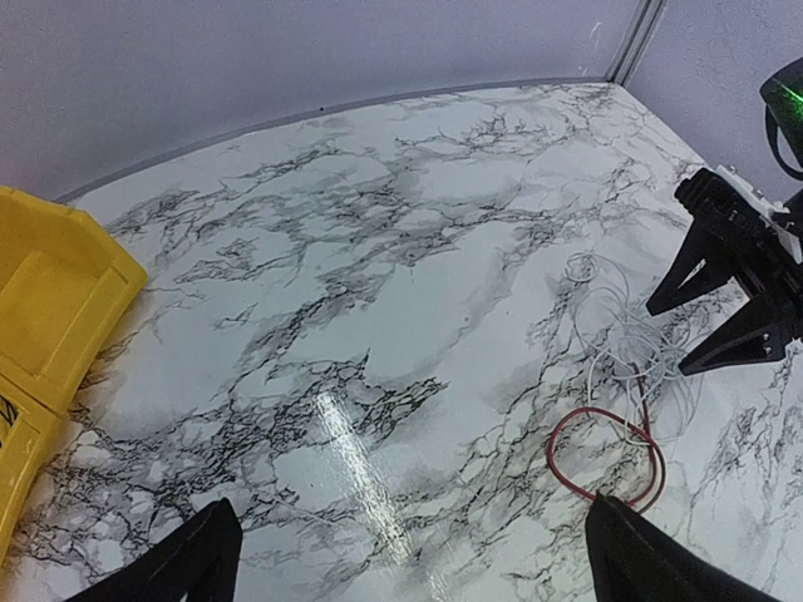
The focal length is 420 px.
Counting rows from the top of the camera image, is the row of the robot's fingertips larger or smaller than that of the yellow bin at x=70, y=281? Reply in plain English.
The row number is larger for the robot's fingertips.

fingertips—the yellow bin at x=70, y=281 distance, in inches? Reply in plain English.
Distance from the claw tips to the yellow bin at x=70, y=281 is estimated at 13.8 inches.

